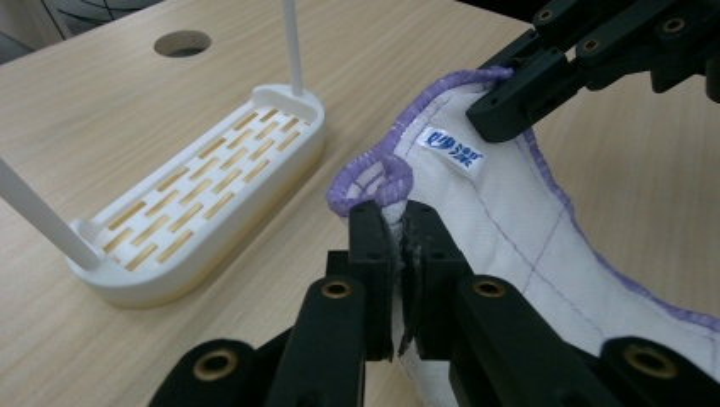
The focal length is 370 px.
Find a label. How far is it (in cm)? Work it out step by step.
Position in the image: (461, 155)
Opposite edges: (422, 134), (479, 167)
Apparent size = √((479 - 422)² + (167 - 134)²) = 66 px
Real size ≈ 2.5 cm
Distance from the camera = focal length · real size / apparent size = 370 · 2.5 / 66 = 14.0 cm
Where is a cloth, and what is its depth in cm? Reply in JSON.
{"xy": [491, 190], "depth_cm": 15.6}
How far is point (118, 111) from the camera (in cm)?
26.7
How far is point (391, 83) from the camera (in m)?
0.31
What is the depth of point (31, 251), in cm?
19.2
